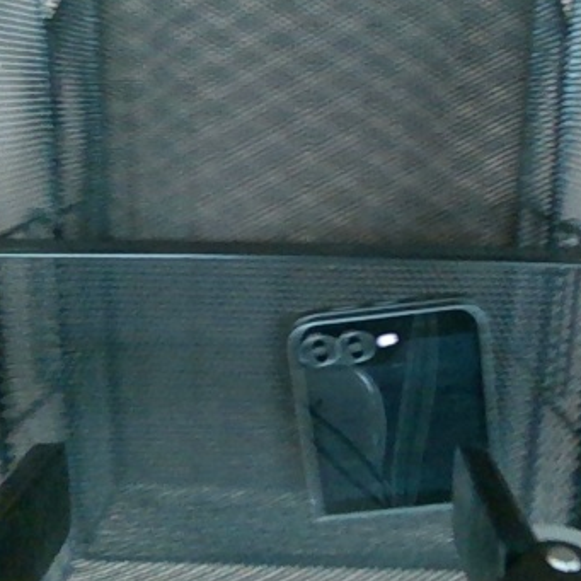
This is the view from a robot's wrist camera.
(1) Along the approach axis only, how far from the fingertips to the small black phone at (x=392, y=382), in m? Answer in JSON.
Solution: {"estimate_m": 0.084}
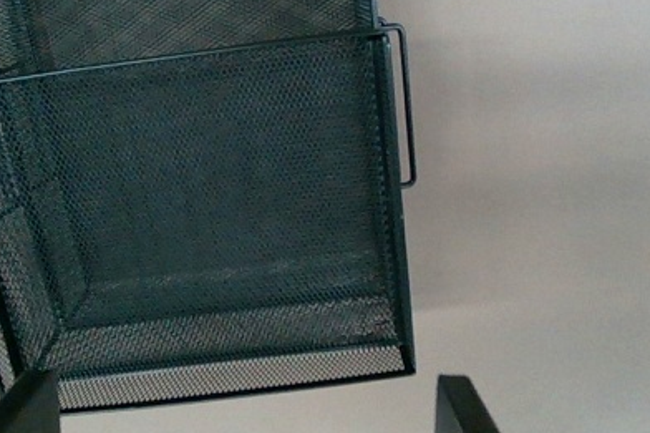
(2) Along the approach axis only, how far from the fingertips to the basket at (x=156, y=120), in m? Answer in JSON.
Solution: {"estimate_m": 0.320}
